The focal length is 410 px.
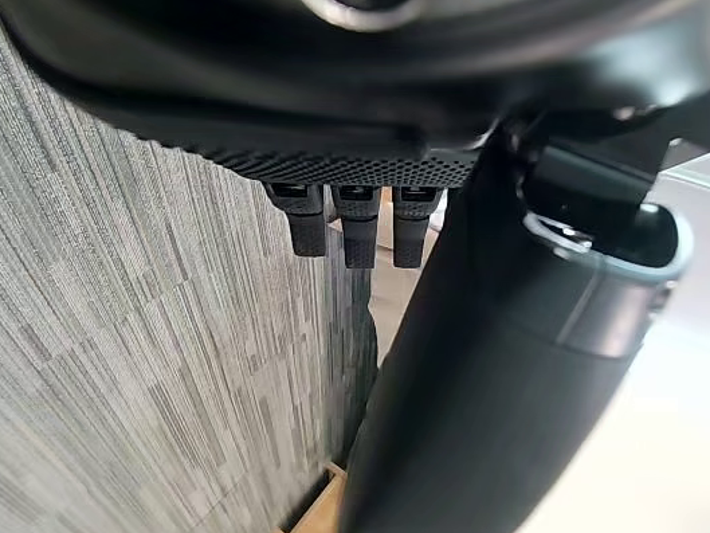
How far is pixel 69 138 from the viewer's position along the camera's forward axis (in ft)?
2.217

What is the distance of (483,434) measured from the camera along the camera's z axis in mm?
68

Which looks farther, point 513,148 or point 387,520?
point 387,520

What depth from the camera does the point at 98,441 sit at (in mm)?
965

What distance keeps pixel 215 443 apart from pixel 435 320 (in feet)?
4.812

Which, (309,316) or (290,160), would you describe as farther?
(309,316)

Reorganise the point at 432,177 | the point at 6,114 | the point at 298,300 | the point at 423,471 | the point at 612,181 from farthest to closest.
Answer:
the point at 298,300 > the point at 6,114 > the point at 432,177 > the point at 423,471 > the point at 612,181

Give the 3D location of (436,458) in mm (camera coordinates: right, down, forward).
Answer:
(15, 35, 74)

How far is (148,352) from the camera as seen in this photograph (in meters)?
0.977

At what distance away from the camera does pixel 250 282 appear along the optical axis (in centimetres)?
117.5

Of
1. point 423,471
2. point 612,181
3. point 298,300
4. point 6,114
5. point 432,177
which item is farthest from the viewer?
point 298,300

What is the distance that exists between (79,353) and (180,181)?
38.2 centimetres

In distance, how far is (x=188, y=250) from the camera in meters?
0.952

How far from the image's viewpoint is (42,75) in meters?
0.065

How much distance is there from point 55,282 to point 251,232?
43.1cm

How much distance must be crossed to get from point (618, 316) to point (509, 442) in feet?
0.091

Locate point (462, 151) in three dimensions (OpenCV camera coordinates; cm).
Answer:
(2.1, -2.2, 7.7)

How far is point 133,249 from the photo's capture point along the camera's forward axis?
0.842 meters

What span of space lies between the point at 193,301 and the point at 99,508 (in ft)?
1.800

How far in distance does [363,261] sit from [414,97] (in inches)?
5.82

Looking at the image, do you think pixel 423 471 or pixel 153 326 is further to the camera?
pixel 153 326

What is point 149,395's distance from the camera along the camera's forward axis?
1036mm

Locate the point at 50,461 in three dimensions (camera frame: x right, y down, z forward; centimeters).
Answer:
(-60.7, 39.1, 88.4)
